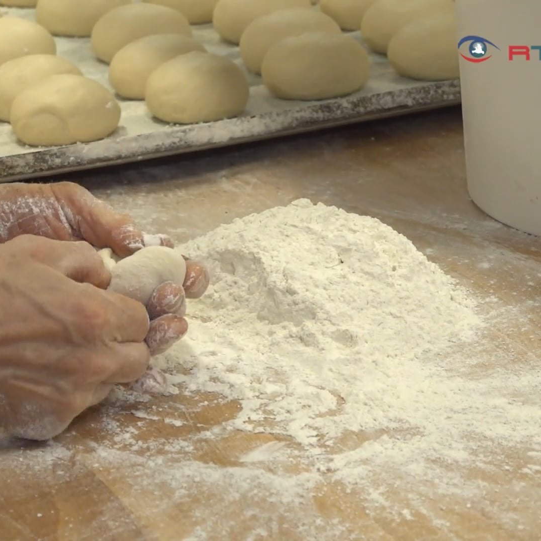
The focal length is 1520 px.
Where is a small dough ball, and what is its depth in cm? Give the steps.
Location: (64, 111)
Edges: (10, 116), (118, 107)
Size in pixels = √((118 − 10)² + (116 − 107)²) = 108 px
Actual size ≈ 7.3 cm
Depth = focal length × actual size ÷ size in pixels = 1520 × 7.3 ÷ 108 = 102.7 cm
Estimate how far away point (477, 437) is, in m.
0.71
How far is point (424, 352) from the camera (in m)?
0.78
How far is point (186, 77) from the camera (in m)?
1.04
